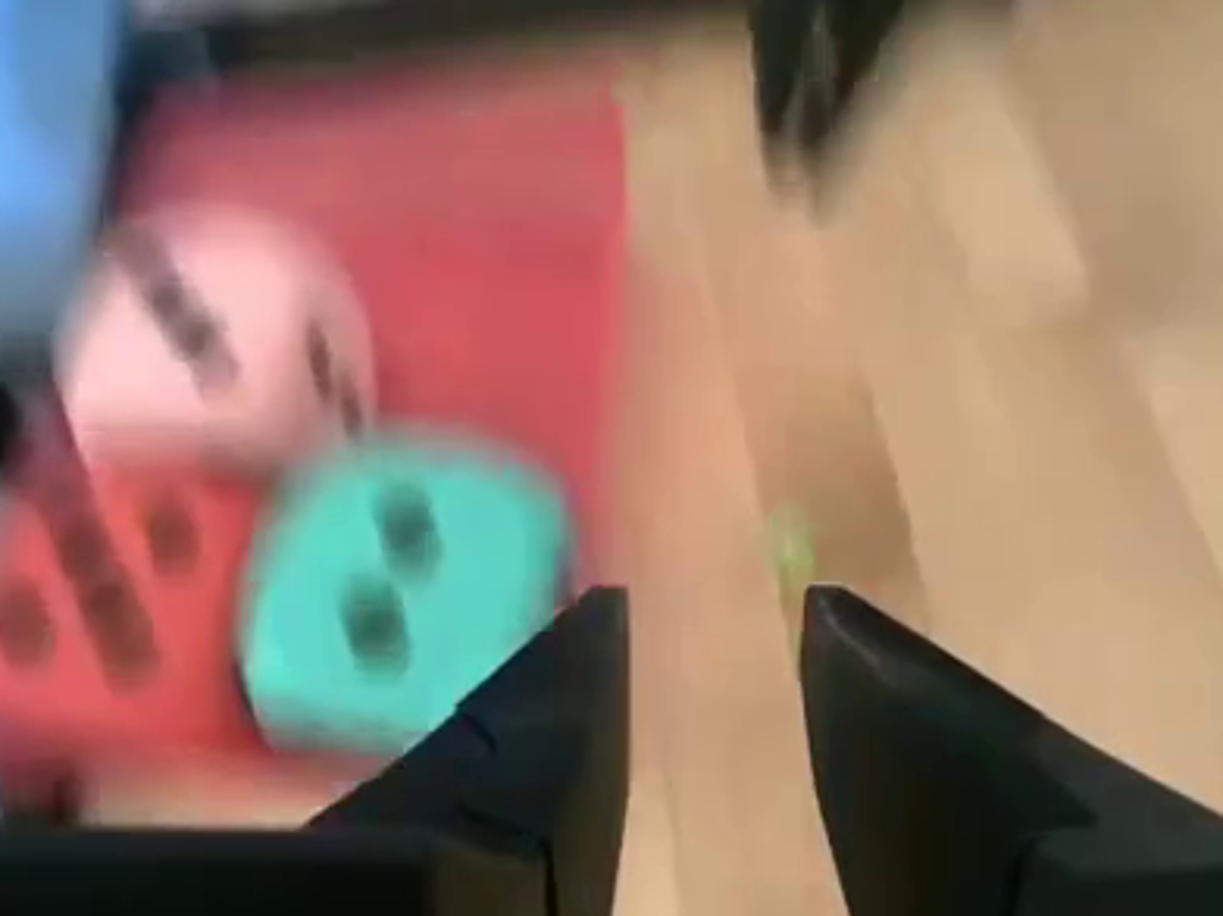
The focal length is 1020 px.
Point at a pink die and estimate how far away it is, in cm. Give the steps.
Position in the image: (217, 351)
Endpoints: (69, 324), (371, 354)
Apparent span = √((371 - 69)² + (354 - 324)²) = 303 px
Physical span ≈ 9.8 cm
Distance from the camera = focal length × physical span / apparent span = 1020 × 9.8 / 303 = 33.0 cm
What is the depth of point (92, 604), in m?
0.277
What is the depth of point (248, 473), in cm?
29.0
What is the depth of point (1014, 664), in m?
0.317
